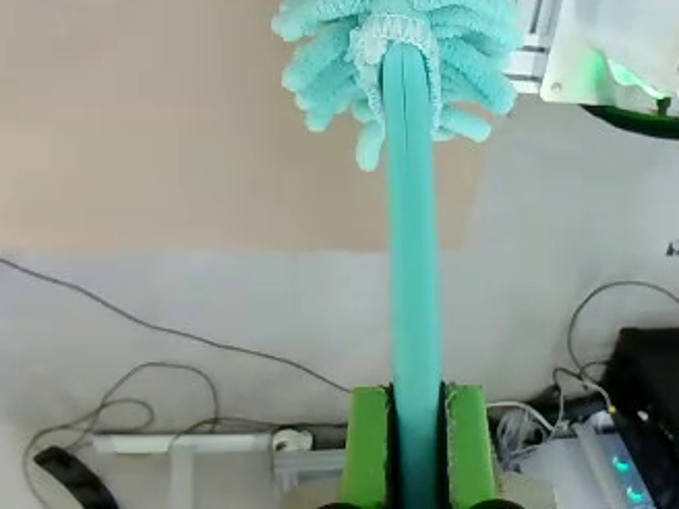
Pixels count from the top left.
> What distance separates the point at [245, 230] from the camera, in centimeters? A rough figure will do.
57 centimeters.
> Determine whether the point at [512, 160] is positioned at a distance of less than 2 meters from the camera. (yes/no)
Yes.
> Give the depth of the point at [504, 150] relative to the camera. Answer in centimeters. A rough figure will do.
157 centimeters.
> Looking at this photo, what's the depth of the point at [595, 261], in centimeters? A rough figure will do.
180 centimeters.
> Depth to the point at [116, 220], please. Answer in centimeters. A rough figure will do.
55 centimeters.
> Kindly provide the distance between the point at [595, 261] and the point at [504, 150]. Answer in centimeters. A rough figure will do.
44 centimeters.
